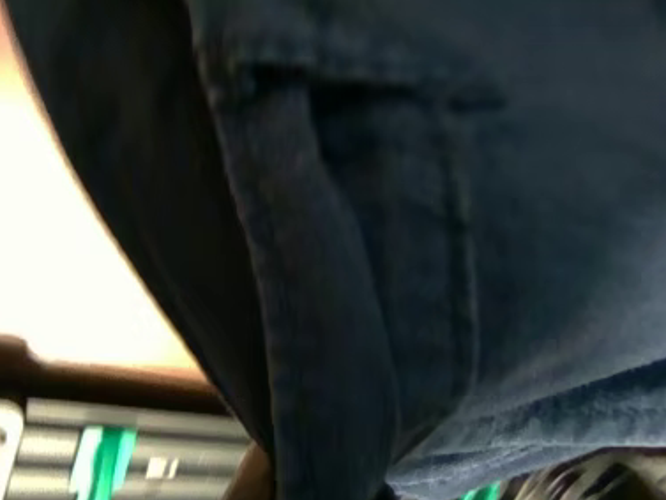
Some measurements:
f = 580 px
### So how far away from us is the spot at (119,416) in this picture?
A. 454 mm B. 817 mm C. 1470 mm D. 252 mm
D. 252 mm

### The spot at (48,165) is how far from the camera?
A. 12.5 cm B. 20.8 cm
B. 20.8 cm

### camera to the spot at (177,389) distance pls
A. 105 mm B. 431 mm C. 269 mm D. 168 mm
C. 269 mm

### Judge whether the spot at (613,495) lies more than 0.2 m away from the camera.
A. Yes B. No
A. Yes

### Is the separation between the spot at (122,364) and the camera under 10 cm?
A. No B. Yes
A. No

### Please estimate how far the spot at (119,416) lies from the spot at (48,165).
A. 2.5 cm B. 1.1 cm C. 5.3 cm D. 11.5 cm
D. 11.5 cm

